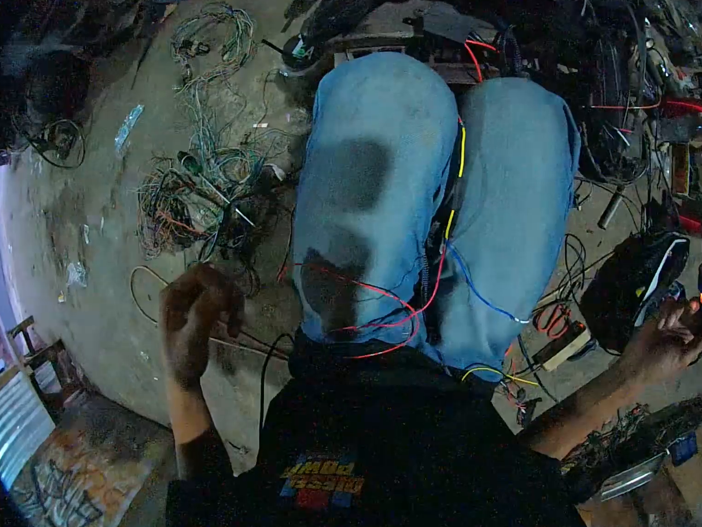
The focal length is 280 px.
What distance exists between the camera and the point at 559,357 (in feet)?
1.729

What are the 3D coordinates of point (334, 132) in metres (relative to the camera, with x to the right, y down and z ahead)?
(-0.013, -0.092, 0.185)

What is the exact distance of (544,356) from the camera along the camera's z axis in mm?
589

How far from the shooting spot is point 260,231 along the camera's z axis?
2.097 feet

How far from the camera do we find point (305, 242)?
0.274 metres

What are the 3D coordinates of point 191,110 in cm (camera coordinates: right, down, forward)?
(-43.8, -40.1, 58.6)

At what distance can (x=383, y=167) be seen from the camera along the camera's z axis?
18.2cm

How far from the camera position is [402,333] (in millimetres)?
340

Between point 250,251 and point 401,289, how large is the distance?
0.470m

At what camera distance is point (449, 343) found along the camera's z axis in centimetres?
30.9

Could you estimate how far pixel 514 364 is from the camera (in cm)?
61.6

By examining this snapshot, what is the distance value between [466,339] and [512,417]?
0.616m

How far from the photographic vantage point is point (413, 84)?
155 mm

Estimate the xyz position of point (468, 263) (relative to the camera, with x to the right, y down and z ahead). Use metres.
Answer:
(0.106, 0.000, 0.240)
